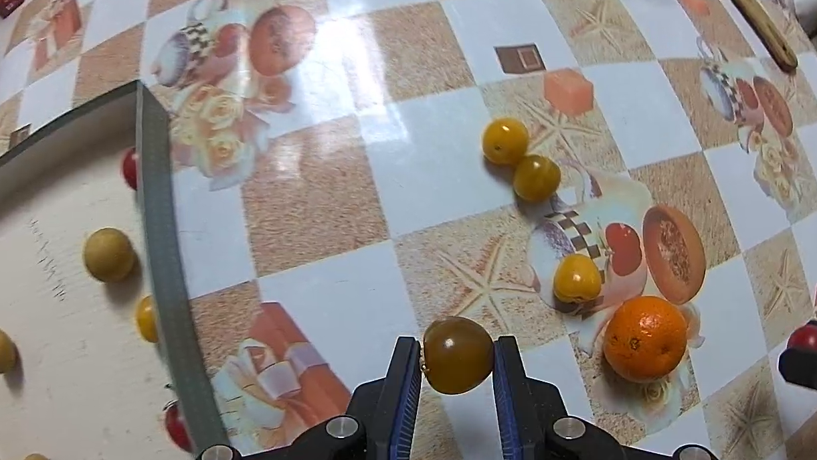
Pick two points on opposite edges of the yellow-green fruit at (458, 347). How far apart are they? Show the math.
Actual size ≈ 2.2 cm
Edges: (458, 317), (458, 394)
Size in the image = 394 − 317 = 77 px
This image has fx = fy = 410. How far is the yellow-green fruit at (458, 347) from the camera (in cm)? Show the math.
Depth = focal length × actual size / size in the image = 410 × 2.2 / 77 = 11.7 cm
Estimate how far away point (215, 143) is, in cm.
17.9
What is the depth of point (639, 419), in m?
0.177
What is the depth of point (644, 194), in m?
0.203
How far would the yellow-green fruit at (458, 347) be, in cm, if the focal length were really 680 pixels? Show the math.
Depth = focal length × actual size / size in the image = 680 × 2.2 / 77 = 19.4 cm
